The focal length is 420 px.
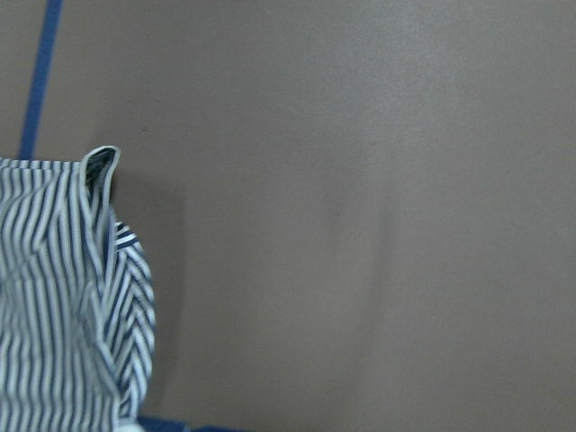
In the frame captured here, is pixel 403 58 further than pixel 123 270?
Yes

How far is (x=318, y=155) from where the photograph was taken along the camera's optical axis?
275mm

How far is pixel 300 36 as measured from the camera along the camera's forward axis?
0.921 ft

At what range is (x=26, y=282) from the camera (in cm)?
24.9

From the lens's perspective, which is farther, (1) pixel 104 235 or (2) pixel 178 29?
(2) pixel 178 29

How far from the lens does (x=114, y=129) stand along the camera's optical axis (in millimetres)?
273

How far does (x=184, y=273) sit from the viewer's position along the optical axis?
0.267 metres

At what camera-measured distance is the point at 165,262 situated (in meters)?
0.268

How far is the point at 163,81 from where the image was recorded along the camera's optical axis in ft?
0.905

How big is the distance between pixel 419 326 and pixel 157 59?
0.245 m

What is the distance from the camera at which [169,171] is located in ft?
0.893

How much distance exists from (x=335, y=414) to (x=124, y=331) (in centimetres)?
14.0

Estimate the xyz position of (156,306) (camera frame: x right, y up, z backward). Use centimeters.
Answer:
(-8.5, -5.9, -26.5)

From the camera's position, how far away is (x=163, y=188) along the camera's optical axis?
0.890 ft

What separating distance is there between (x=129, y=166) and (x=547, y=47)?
0.294 m

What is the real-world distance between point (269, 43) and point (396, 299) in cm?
18.9

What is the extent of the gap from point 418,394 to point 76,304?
22.0 cm

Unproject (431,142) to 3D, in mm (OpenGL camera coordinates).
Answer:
(95, 48, -277)

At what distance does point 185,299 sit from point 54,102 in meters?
0.156

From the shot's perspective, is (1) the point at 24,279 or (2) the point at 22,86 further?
(2) the point at 22,86

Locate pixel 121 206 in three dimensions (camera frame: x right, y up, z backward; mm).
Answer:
(-109, 5, -271)
